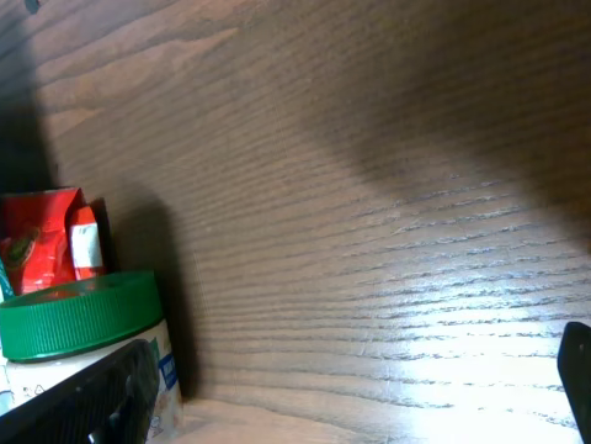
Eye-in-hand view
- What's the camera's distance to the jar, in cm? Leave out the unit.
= 16.7
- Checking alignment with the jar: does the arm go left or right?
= left
